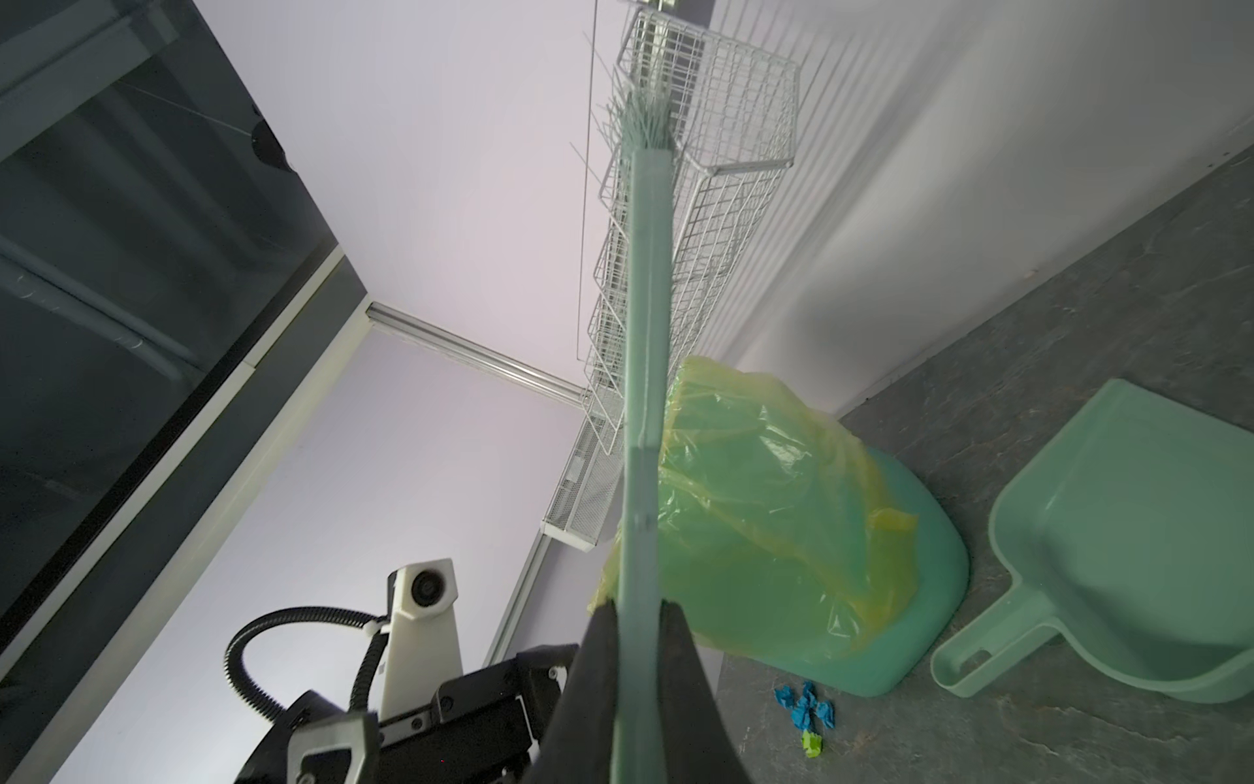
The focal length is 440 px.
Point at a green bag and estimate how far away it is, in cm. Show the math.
Position in the image: (786, 548)
Opposite edges: (773, 659), (801, 402)
Span in the image = √((801 - 773)² + (659 - 402)²) = 259 px
Real span ≈ 19.5 cm
Distance from the camera = focal length × real span / span in the image = 440 × 19.5 / 259 = 33.1 cm
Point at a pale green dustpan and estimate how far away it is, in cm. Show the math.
Position in the image: (1121, 524)
Opposite edges: (1092, 665), (1100, 390)
Span in the image = √((1100 - 1092)² + (665 - 390)²) = 275 px
Real span ≈ 15.9 cm
Distance from the camera = focal length × real span / span in the image = 440 × 15.9 / 275 = 25.4 cm
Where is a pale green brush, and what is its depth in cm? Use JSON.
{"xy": [637, 611], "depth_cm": 8.5}
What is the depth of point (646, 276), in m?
0.096
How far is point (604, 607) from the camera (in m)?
0.088
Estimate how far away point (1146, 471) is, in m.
0.257
